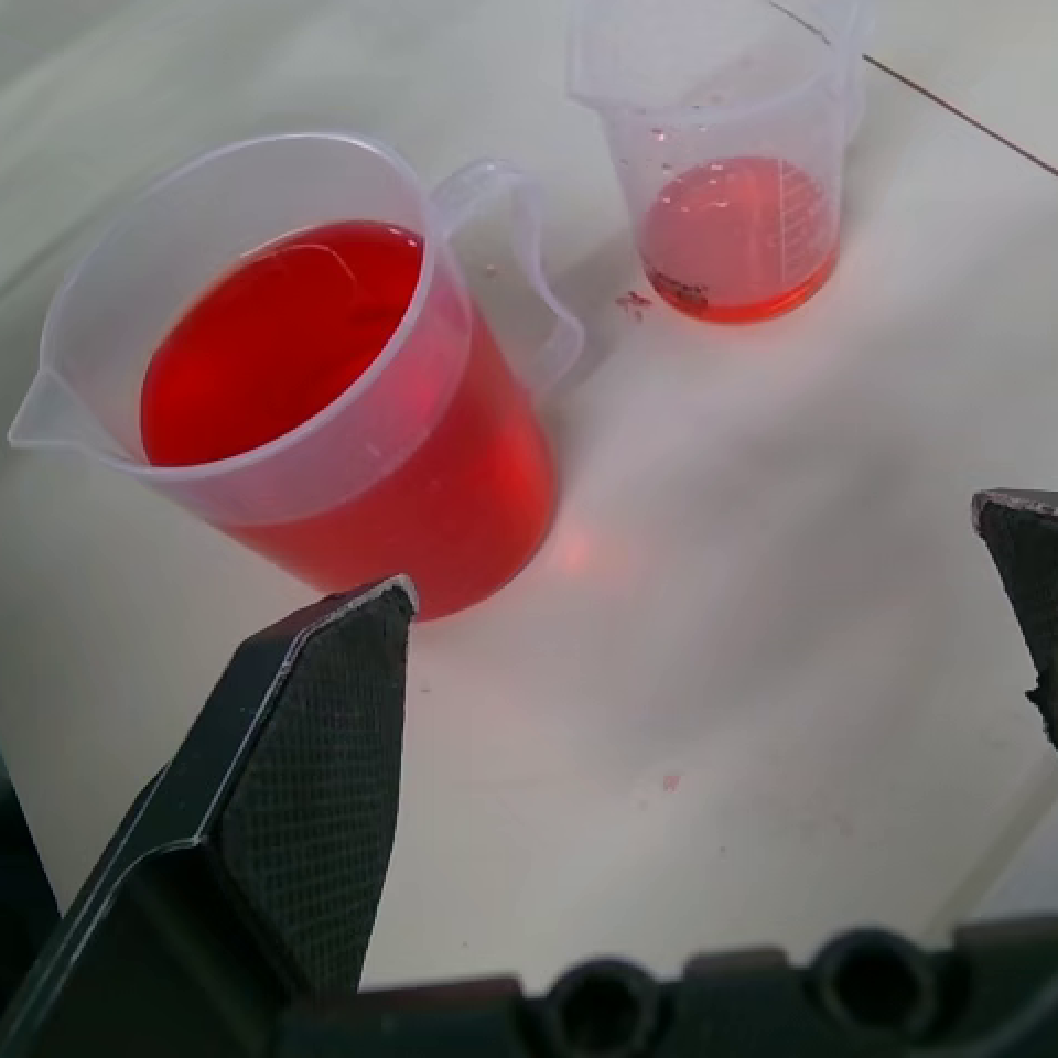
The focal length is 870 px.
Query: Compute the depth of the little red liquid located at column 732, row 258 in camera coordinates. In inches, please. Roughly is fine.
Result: About 10 inches
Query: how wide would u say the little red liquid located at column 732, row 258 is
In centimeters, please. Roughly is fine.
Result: About 6 centimeters
